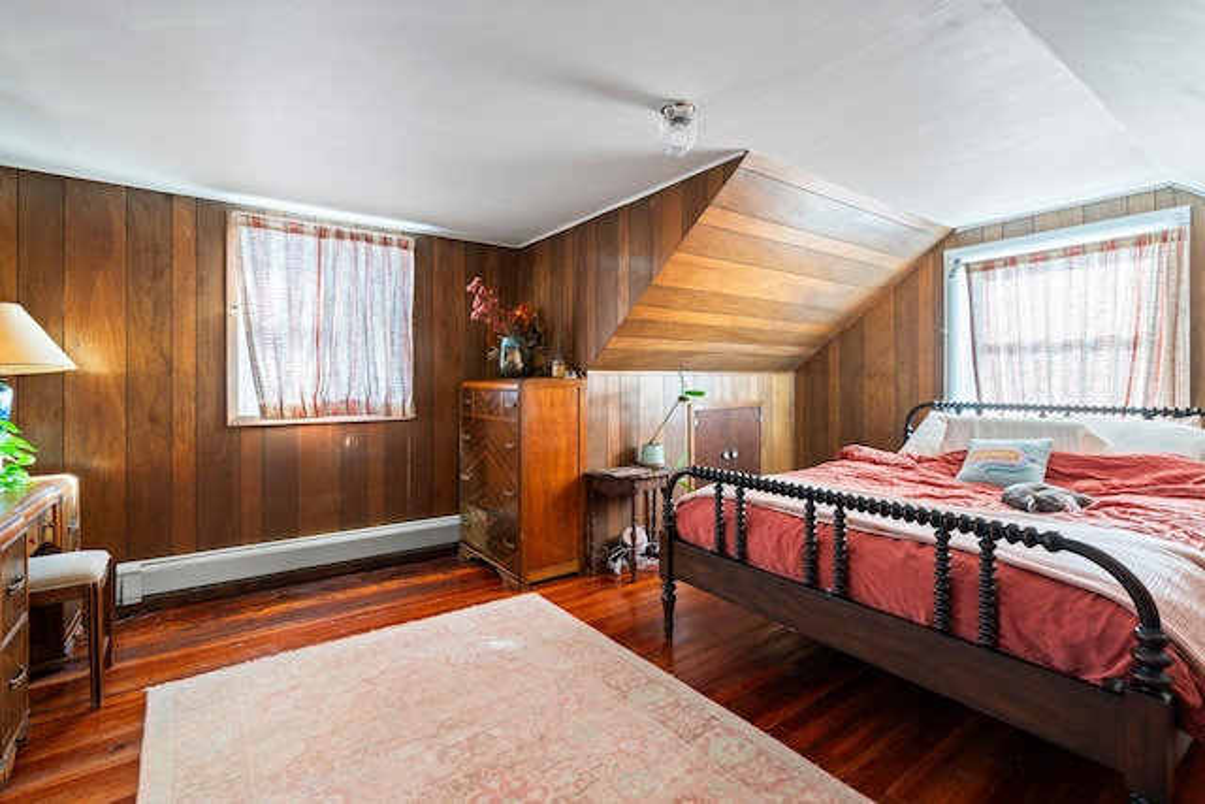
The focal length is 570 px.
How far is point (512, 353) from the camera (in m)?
3.809
